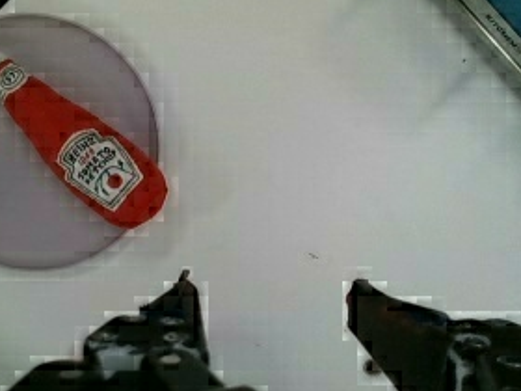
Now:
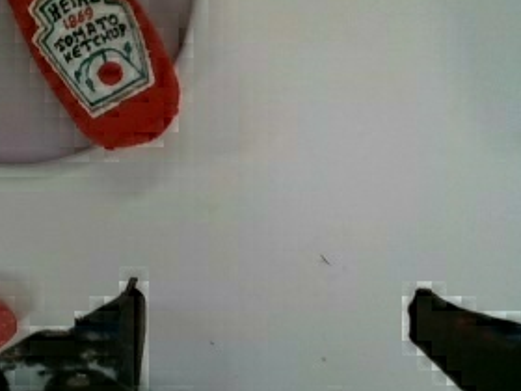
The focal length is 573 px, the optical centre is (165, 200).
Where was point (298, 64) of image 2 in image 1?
[206, 33]
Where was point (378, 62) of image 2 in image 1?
[257, 15]
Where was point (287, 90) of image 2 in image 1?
[205, 54]
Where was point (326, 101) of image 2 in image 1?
[232, 53]
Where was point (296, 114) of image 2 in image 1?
[216, 68]
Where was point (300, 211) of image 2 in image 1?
[238, 131]
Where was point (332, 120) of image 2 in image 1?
[240, 64]
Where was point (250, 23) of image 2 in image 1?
[166, 16]
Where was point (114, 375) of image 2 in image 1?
on the gripper
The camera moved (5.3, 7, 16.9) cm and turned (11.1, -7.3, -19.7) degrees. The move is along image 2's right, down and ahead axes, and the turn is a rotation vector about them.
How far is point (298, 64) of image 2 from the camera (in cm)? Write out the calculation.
Match in image 1: (206, 33)
Lens distortion: small
Without the rotation = (206, 33) rotated by (-11.1, 7.3, 19.7) degrees = (312, 179)
Shift in y = 179 − 64 = 115 px
Pixels from centre = 179 − 200 = -21 px
Depth = (focal length × move down − pixels from centre × move ahead) ÷ shift = (573 × 7 − (-21) × 16.9) ÷ 115 = (4011 − (-354.9)) ÷ 115 = 4365.9 ÷ 115 = 38.0 cm
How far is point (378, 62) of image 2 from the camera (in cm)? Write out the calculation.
Match in image 1: (257, 15)
Lens distortion: small
Without the rotation = (257, 15) rotated by (-11.1, 7.3, 19.7) degrees = (367, 179)
Shift in y = 179 − 62 = 117 px
Pixels from centre = 179 − 200 = -21 px
Depth = (focal length × move down − pixels from centre × move ahead) ÷ shift = (573 × 7 − (-21) × 16.9) ÷ 117 = (4011 − (-354.9)) ÷ 117 = 4365.9 ÷ 117 = 37.3 cm
